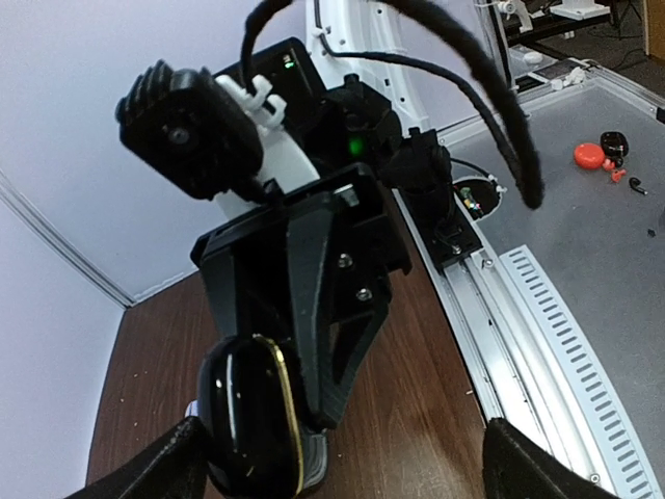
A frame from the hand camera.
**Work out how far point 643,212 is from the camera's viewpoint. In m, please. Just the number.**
0.333

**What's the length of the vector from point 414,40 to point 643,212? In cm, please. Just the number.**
44.5

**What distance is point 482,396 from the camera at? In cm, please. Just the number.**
31.2

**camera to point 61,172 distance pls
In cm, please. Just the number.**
55.7

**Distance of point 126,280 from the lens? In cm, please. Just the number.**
77.6

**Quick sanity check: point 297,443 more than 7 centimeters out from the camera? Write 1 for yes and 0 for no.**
1

